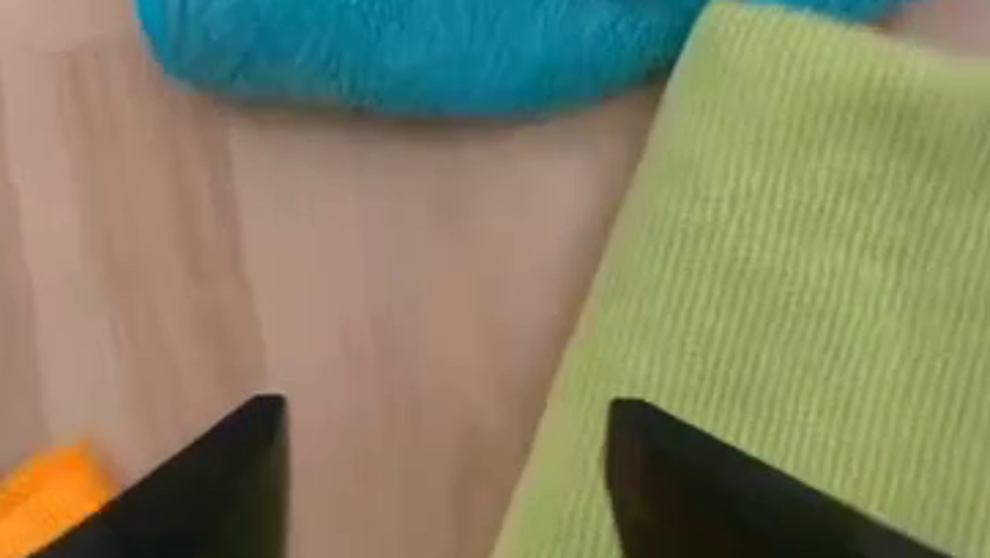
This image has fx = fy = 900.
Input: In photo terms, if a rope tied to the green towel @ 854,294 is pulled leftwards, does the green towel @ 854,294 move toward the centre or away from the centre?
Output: toward the centre
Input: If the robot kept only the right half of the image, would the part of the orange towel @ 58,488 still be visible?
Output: no
